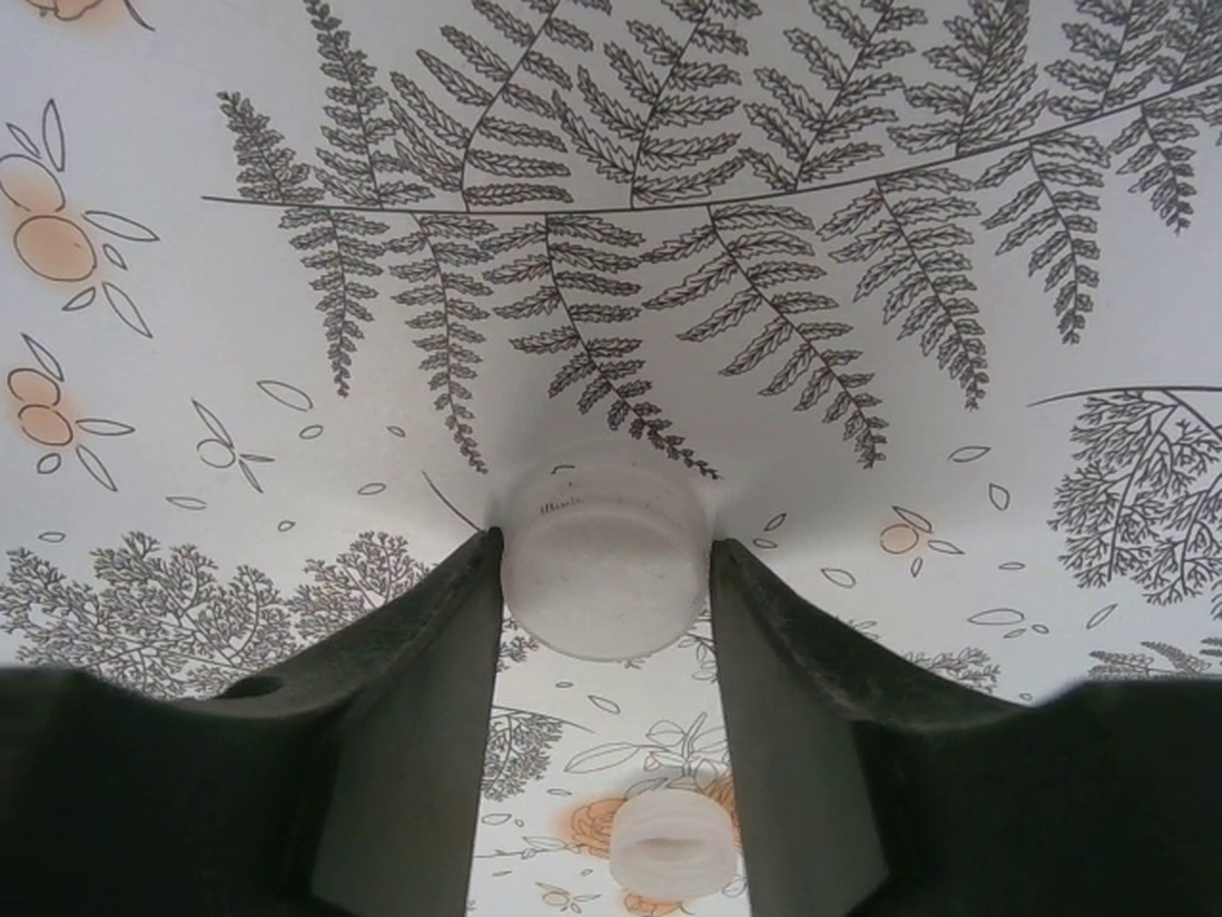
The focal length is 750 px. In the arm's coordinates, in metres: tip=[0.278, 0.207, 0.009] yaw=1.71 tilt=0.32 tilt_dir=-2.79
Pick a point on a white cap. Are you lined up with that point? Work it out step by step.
White cap: at (604, 568)
Where the gripper would land: (605, 552)
Error right in the image ≈ 0.001 m
Error up in the image ≈ 0.005 m (measured in the arm's xy plane; from this camera angle, the point appears below the landing spot)
Image right, in the arm's axes = (cos(yaw), sin(yaw)) = (cos(1.71), sin(1.71)) = (-0.139, 0.990)
Image up, in the arm's axes = (-sin(yaw), cos(yaw)) = (-0.990, -0.139)
Move = error right × image right + error up × image up = 0.001 × (-0.139, 0.990) + 0.005 × (-0.990, -0.139) = (-0.005, 0.000) m
Target = tip + move = (0.278, 0.207) + (-0.005, 0.000) = (0.273, 0.207) m
Distance to move = √((-0.005)² + 0.000²) = 0.005 m
Lined up (within 0.02 m)? 0.005 < 0.02, so yes
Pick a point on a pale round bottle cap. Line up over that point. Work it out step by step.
Pale round bottle cap: at (673, 835)
Where the gripper would land: (605, 552)
Error right in the image ≈ 0.018 m
Error up in the image ≈ -0.100 m
Image right, in the arm's axes = (cos(yaw), sin(yaw)) = (cos(1.71), sin(1.71)) = (-0.139, 0.990)
Image up, in the arm's axes = (-sin(yaw), cos(yaw)) = (-0.990, -0.139)
Move = error right × image right + error up × image up = 0.018 × (-0.139, 0.990) + (-0.100) × (-0.990, -0.139) = (0.096, 0.032) m
Target = tip + move = (0.278, 0.207) + (0.096, 0.032) = (0.374, 0.239) m
Distance to move = √(0.096² + 0.032²) = 0.101 m
Lined up already (within 0.02 m)? 0.101 ≥ 0.02, so no
